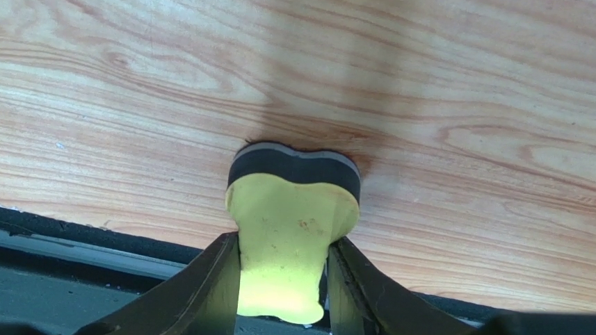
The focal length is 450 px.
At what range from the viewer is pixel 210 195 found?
151mm

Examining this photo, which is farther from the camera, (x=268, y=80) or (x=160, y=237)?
(x=160, y=237)

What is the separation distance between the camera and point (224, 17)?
0.112 meters

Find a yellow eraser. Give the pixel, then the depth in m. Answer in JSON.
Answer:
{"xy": [293, 212], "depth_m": 0.120}

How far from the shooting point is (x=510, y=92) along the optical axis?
0.391 ft

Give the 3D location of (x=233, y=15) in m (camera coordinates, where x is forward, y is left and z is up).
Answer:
(0.111, 0.016, 0.037)

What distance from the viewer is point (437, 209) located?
0.148 m

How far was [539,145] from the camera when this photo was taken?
0.423 ft

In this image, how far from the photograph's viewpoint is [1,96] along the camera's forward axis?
13.1 centimetres

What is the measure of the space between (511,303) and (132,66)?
0.163 m

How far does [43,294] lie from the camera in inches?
7.79

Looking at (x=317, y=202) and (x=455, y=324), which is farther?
(x=317, y=202)

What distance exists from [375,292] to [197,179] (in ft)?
0.253

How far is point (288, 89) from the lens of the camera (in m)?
0.123

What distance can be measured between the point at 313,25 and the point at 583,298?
0.148m

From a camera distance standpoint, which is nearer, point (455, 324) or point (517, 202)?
point (455, 324)

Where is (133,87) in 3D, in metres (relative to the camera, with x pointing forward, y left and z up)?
(0.126, 0.047, 0.022)

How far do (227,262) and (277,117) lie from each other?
4.3 centimetres
